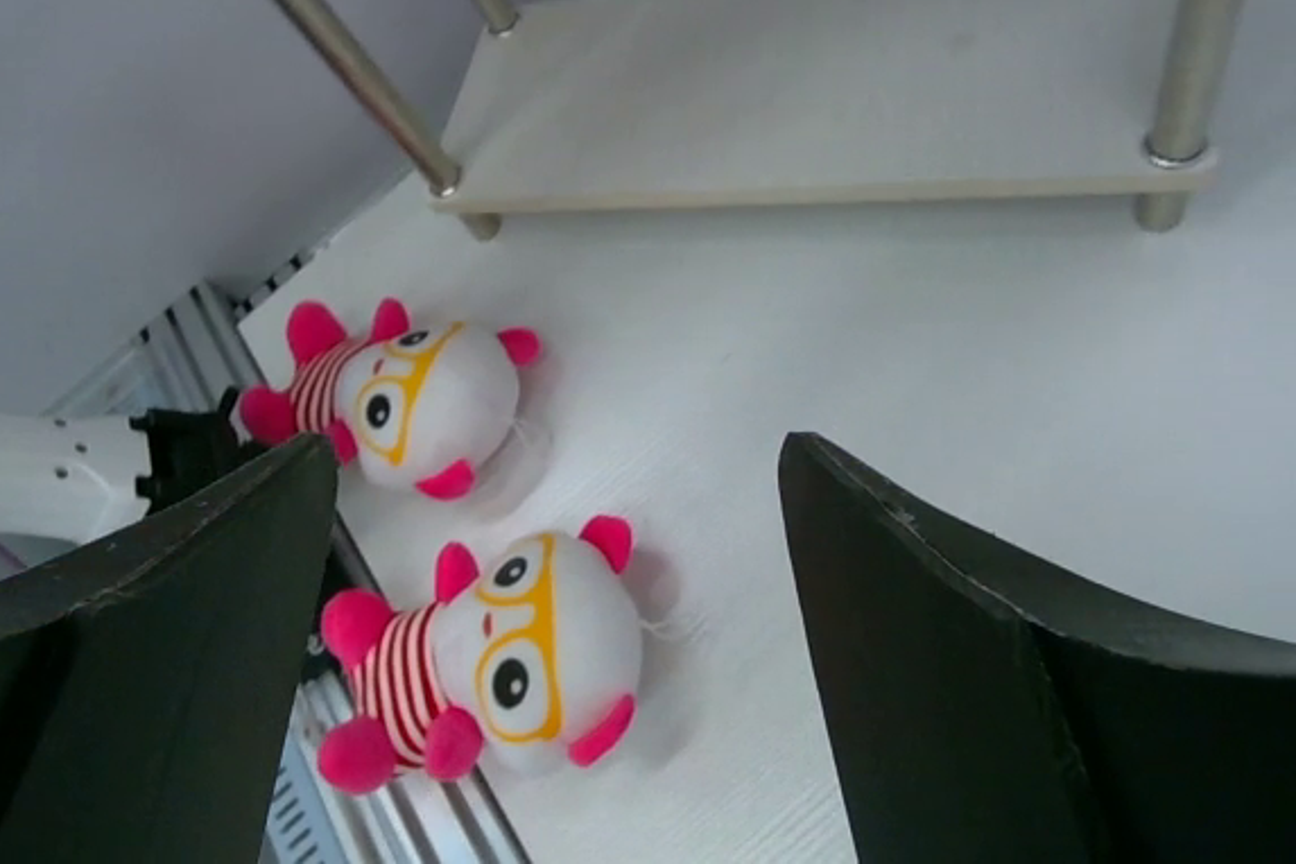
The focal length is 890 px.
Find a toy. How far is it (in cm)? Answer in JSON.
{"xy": [516, 666], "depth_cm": 44.0}
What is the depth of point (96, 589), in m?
0.08
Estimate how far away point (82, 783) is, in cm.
7.1
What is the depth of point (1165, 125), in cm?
44.3
